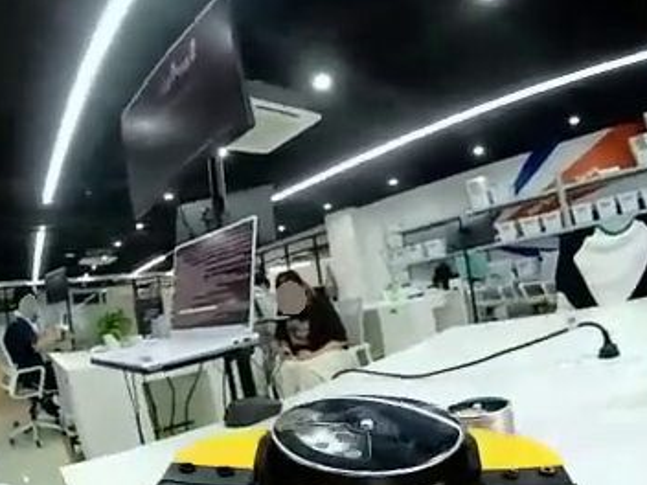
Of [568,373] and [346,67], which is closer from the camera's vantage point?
[568,373]

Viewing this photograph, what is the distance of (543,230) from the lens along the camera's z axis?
14.550 feet

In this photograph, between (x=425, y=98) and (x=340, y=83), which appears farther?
(x=425, y=98)

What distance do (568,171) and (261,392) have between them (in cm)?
467.6

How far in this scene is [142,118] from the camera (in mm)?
953

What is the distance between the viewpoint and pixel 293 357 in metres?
2.13

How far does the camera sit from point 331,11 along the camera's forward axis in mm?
2475

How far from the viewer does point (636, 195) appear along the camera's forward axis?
3486 mm

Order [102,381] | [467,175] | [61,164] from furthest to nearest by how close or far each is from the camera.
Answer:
[467,175], [61,164], [102,381]

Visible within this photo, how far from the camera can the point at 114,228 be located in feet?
17.02

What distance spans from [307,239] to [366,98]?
280.3 centimetres

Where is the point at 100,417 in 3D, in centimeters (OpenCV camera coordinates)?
(-115.7, 85.7, 158.5)

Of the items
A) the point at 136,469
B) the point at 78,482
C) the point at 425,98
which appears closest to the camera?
the point at 78,482

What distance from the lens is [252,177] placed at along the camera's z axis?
17.104ft

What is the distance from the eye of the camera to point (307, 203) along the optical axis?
5901 mm

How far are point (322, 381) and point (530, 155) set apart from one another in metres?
4.58

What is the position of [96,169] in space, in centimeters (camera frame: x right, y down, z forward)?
(-267.4, -86.1, 394.4)

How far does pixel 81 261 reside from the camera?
565.9 cm

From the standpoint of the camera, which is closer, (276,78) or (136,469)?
(136,469)

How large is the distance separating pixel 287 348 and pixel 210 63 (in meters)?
1.98

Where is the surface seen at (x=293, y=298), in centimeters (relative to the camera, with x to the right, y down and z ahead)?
(-19.8, 35.9, 249.0)

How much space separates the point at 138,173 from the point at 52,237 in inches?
214.12

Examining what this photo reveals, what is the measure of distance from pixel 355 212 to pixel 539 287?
124.47 inches
